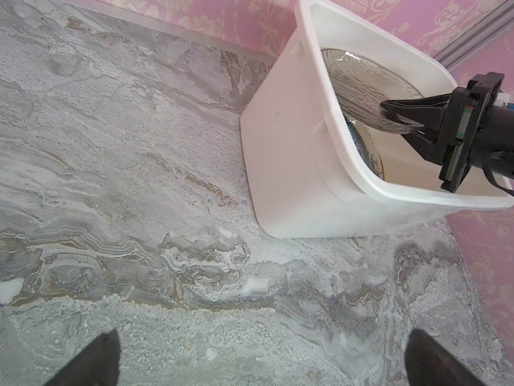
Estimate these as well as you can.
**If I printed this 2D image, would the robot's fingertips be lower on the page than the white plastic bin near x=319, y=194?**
yes

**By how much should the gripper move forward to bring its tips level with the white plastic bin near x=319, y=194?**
about 193 mm

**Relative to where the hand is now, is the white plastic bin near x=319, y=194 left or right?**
right

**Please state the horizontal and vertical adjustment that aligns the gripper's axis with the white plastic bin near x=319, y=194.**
57 mm to the right, 65 mm down

